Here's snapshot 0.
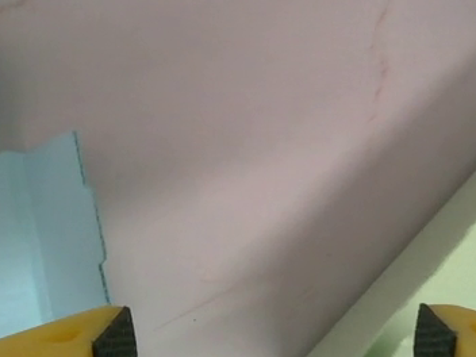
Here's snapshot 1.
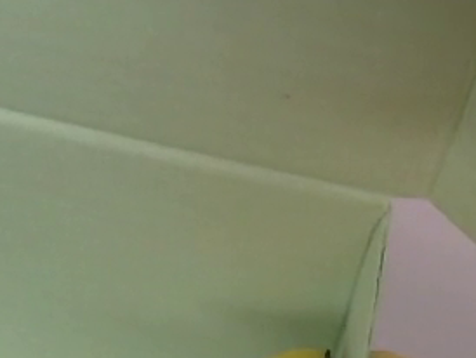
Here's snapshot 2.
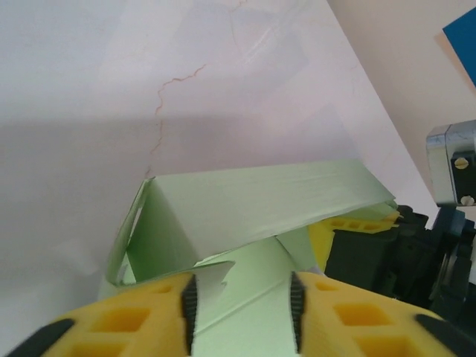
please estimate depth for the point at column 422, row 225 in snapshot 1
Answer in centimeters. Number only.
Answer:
21.1
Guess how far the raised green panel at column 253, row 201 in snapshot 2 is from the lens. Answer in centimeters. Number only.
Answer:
12.0
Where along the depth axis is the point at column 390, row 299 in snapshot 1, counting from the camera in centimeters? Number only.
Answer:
20.3
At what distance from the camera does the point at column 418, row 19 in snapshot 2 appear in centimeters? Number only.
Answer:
55.2
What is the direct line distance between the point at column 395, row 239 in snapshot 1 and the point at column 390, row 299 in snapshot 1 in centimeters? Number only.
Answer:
1.9
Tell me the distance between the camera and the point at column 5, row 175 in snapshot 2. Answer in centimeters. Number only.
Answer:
15.7
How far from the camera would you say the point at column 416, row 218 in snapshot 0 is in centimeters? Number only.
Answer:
18.9
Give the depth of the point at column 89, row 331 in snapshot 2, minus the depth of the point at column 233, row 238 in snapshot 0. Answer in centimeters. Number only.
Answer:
-11.9
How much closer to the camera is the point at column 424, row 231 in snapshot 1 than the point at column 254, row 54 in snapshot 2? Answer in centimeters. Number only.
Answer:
14.0
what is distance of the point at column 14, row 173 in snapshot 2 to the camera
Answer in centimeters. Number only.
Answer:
15.9
